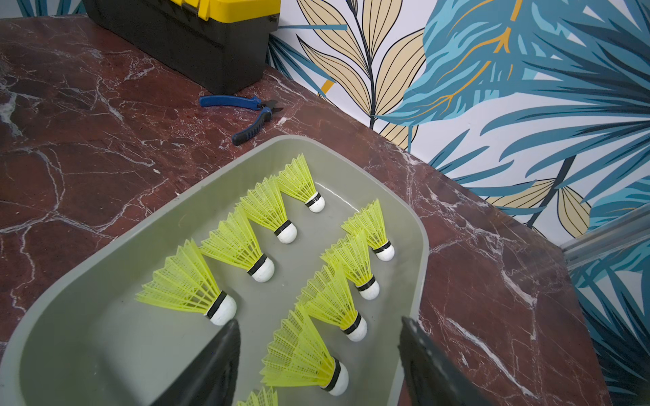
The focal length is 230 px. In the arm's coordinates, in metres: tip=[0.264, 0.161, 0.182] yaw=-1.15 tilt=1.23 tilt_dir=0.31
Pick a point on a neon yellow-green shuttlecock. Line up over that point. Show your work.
Neon yellow-green shuttlecock: at (326, 300)
Spot straight below the gripper: (268, 379)
Gap right in the picture ~ 0.045 m
Gap up in the picture ~ 0.060 m
Picture right, in the arm's axes = (cos(yaw), sin(yaw)) = (cos(-1.15), sin(-1.15)) = (0.408, -0.913)
Picture up, in the arm's axes = (-sin(yaw), cos(yaw)) = (0.913, 0.408)
Move = gap right * picture right + gap up * picture up = 0.045 * (0.408, -0.913) + 0.060 * (0.913, 0.408) = (0.073, -0.017) m
New position = tip + move = (0.264, 0.161) + (0.073, -0.017) = (0.337, 0.144) m
Distance to move = sqrt(0.073**2 + (-0.017)**2) = 0.075 m
Lined up to begin with (within 0.02 m)? 0.075 >= 0.02, so no
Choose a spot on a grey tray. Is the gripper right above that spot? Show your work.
Grey tray: at (98, 348)
Spot straight below the gripper: (268, 379)
Gap right in the picture ~ -0.140 m
Gap up in the picture ~ 0.015 m
Picture right, in the arm's axes = (cos(yaw), sin(yaw)) = (cos(-1.15), sin(-1.15)) = (0.408, -0.913)
Picture up, in the arm's axes = (-sin(yaw), cos(yaw)) = (0.913, 0.408)
Move = gap right * picture right + gap up * picture up = -0.140 * (0.408, -0.913) + 0.015 * (0.913, 0.408) = (-0.043, 0.134) m
New position = tip + move = (0.264, 0.161) + (-0.043, 0.134) = (0.221, 0.295) m
Distance to move = sqrt((-0.043)**2 + 0.134**2) = 0.141 m
Lined up (within 0.02 m)? 0.141 >= 0.02, so no
